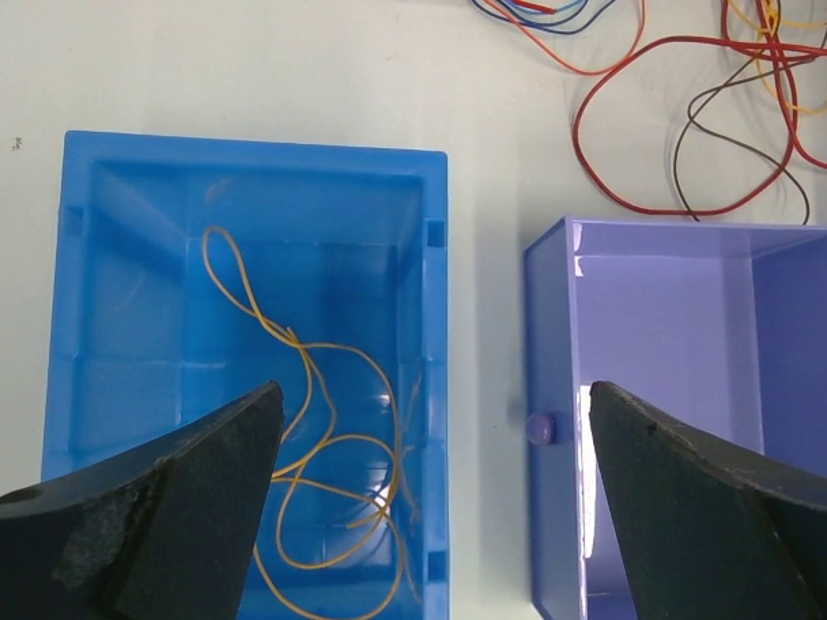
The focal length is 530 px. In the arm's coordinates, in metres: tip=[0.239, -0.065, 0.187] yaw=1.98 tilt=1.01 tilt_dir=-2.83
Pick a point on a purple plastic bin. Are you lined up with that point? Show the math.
Purple plastic bin: at (714, 320)
Spot straight below the gripper: (404, 395)
Offset right in the picture ≈ 0.216 m
Offset up in the picture ≈ 0.049 m
Picture right, in the arm's axes = (cos(yaw), sin(yaw)) = (cos(1.98), sin(1.98)) = (-0.398, 0.917)
Picture up, in the arm's axes = (-sin(yaw), cos(yaw)) = (-0.917, -0.398)
Move = offset right × picture right + offset up × picture up = 0.216 × (-0.398, 0.917) + 0.049 × (-0.917, -0.398) = (-0.131, 0.179) m
Goal = tip + move = (0.239, -0.065) + (-0.131, 0.179) = (0.108, 0.114) m
Length of the move = √((-0.131)² + 0.179²) = 0.222 m
Lined up (within 0.02 m)? 0.222 ≥ 0.02, so no
